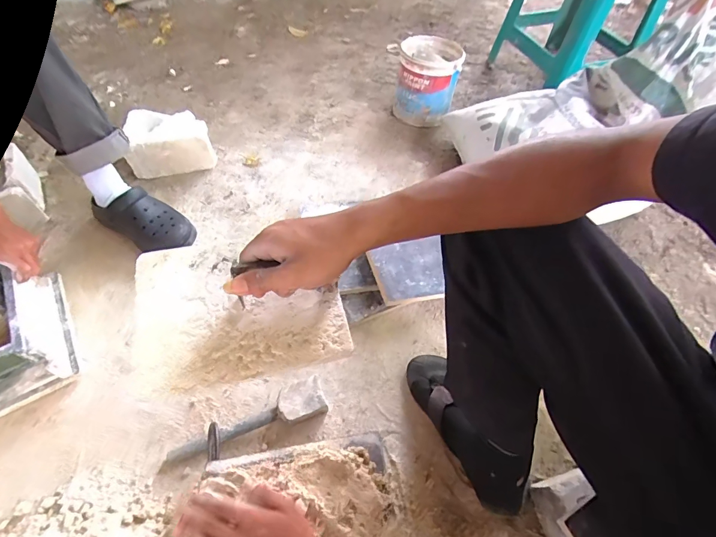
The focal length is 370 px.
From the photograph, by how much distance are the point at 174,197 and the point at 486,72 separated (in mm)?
1156

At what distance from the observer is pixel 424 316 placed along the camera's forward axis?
30.80 inches

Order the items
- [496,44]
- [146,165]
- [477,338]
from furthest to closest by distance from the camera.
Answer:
[496,44], [146,165], [477,338]

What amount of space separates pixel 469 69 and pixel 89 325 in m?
1.40

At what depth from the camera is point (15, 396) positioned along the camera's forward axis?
1.997ft

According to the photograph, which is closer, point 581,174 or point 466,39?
point 581,174

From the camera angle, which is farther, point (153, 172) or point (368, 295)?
point (153, 172)

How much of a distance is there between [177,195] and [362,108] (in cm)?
60.8

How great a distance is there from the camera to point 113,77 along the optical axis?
1.19 meters

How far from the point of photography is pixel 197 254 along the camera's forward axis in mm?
419

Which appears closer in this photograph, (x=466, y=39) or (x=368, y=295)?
(x=368, y=295)

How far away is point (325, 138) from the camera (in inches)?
42.72

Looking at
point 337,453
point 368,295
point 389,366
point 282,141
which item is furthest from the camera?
point 282,141

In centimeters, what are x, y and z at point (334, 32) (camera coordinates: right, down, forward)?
(-8.6, -86.2, 136.3)

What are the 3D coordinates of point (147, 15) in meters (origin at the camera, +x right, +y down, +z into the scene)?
(-0.780, -0.938, 1.388)

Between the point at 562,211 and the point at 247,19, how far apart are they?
1.47 m

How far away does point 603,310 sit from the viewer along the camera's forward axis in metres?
0.36

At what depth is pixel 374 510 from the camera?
47.9 centimetres

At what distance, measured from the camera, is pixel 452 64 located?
39.49 inches

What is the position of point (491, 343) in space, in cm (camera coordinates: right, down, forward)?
(15.9, 9.0, 44.5)

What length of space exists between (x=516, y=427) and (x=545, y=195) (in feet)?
1.02

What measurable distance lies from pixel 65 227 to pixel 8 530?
581 mm

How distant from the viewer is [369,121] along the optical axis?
1.13 meters
